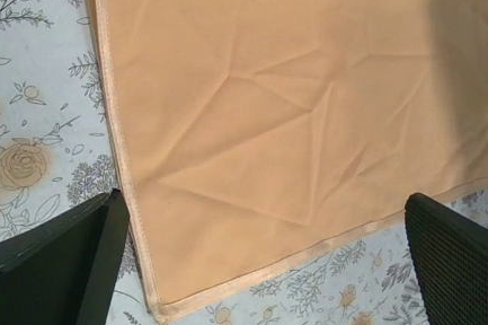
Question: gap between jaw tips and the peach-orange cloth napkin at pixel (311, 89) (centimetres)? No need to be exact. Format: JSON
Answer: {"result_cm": 27}

